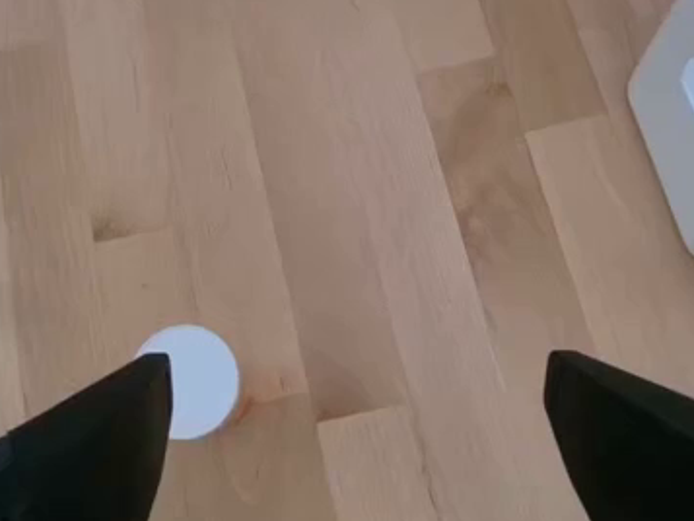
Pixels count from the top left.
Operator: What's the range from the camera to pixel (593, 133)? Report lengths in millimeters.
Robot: The camera is 351 millimeters from pixel (593, 133).
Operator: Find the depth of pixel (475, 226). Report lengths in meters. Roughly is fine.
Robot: Somewhere near 0.33 meters.
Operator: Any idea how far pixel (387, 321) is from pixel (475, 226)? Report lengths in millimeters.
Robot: It comes to 69 millimeters.
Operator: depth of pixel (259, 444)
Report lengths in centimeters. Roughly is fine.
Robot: Close to 30 centimeters.
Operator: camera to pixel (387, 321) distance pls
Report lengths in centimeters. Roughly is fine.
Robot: Pixel (387, 321) sits about 32 centimeters away.
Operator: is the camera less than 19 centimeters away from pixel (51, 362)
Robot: nope
